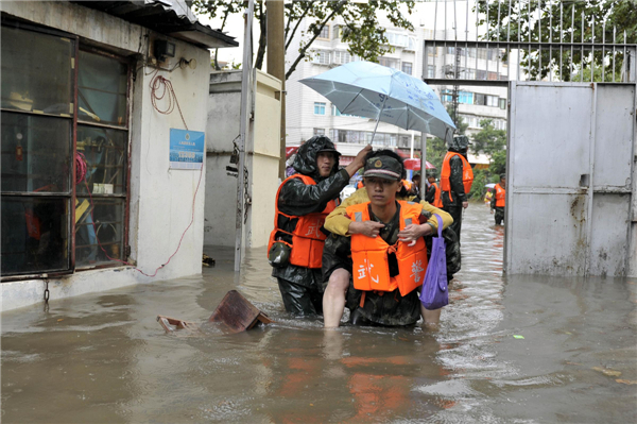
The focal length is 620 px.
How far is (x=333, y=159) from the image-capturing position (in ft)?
17.9

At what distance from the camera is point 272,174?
13.2 metres

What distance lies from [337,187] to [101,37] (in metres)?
3.62

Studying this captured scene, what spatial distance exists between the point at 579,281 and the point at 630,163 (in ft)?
5.94

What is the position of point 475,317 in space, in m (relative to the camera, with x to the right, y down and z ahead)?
(1.59, 1.07, 6.33)

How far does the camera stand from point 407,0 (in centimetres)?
1709

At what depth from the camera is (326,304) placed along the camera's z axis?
16.9 ft

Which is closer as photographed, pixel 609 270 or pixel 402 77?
pixel 402 77

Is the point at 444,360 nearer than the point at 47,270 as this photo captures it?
Yes

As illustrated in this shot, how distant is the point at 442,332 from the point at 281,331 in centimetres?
140

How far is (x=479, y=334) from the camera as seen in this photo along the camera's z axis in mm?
5434

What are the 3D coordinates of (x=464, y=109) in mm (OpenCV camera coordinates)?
(15170, -10592, 64938)

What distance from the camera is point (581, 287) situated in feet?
26.5

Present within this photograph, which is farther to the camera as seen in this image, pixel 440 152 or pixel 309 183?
pixel 440 152

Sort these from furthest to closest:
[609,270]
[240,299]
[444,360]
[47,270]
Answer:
1. [609,270]
2. [47,270]
3. [240,299]
4. [444,360]

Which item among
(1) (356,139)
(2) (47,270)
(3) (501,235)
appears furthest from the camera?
(1) (356,139)

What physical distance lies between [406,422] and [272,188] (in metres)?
10.3

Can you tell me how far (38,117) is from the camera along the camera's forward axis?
627 cm

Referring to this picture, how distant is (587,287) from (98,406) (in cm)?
669

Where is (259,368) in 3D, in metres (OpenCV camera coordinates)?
(-0.38, 1.01, 4.04)

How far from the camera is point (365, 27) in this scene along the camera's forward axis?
18.8 meters

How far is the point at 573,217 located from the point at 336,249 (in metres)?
5.13

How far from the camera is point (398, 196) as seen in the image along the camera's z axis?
5.24 metres
